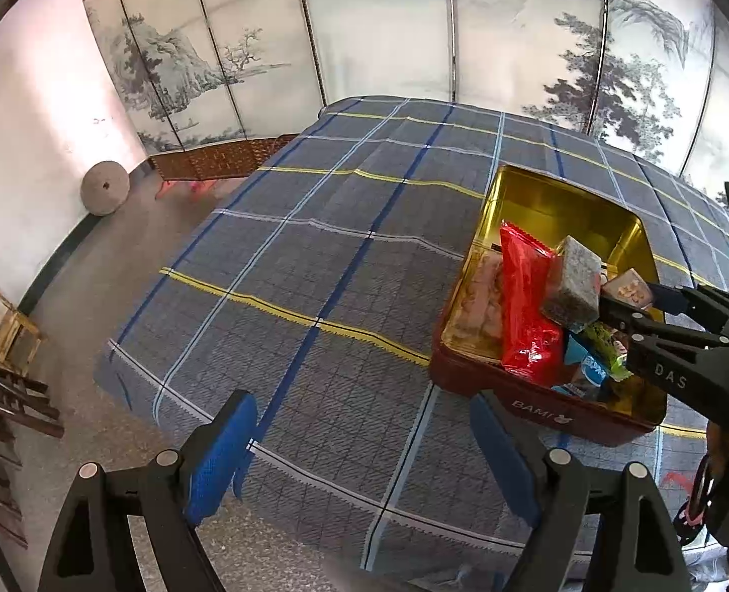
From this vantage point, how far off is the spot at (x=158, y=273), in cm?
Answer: 31.2
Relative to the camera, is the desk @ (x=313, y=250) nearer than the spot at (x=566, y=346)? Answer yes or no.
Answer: no
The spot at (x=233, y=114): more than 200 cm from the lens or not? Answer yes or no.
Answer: no
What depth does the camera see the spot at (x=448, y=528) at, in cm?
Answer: 13.9
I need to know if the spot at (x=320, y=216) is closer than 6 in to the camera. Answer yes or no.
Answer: no
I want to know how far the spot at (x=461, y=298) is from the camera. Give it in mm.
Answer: 203
